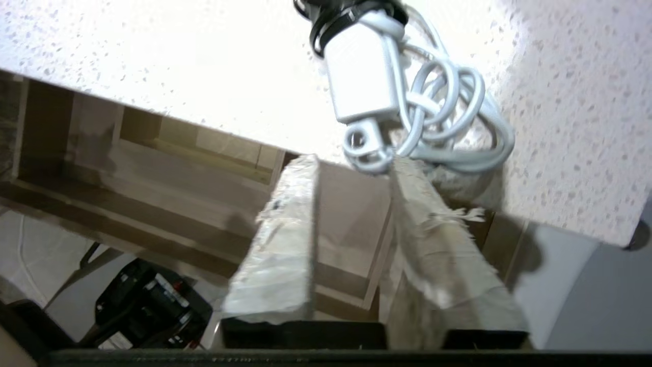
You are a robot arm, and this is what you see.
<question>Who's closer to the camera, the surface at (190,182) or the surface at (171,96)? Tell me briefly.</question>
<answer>The surface at (171,96).</answer>
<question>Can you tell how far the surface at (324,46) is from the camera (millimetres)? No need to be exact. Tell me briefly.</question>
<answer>Somewhere near 179 mm.</answer>
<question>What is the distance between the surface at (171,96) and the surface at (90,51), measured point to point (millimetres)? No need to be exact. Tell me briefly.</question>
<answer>I get 80 mm.</answer>
